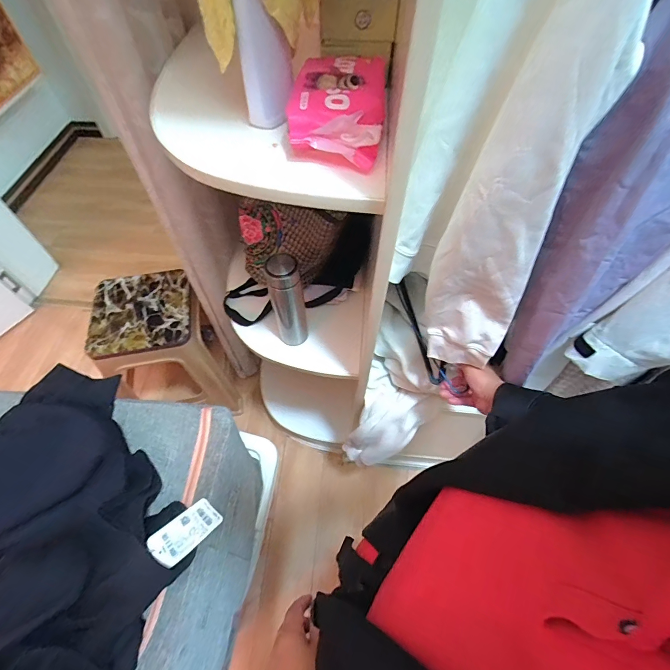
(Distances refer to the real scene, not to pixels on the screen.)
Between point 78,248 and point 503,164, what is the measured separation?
1.936 m

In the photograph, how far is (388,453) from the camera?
0.891m

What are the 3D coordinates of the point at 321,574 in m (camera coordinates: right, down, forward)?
(-0.043, 0.782, 1.195)

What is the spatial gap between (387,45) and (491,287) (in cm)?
35.4

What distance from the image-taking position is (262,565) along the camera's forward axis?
111.9cm

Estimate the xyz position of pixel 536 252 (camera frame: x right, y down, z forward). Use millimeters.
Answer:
(241, -99, 439)

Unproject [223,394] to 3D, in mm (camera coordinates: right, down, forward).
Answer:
(-399, 211, 1304)

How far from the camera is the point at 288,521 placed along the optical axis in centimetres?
120.9

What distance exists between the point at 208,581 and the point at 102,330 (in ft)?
2.504

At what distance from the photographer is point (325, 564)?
1208 millimetres

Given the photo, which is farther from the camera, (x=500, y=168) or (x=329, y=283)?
(x=329, y=283)

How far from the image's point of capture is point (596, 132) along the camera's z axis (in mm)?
353

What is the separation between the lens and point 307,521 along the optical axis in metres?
1.231

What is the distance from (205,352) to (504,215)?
36.29 inches

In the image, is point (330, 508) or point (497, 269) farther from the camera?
point (330, 508)

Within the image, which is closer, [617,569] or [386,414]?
[617,569]

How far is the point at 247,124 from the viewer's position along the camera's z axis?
1.564 feet

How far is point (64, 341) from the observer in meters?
1.510

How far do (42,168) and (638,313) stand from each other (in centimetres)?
275.0

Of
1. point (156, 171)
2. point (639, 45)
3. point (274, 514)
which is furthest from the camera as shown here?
point (274, 514)

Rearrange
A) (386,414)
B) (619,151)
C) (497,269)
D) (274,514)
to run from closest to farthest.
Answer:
1. (619,151)
2. (497,269)
3. (386,414)
4. (274,514)

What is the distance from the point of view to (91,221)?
176.8 cm

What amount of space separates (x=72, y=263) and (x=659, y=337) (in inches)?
80.81
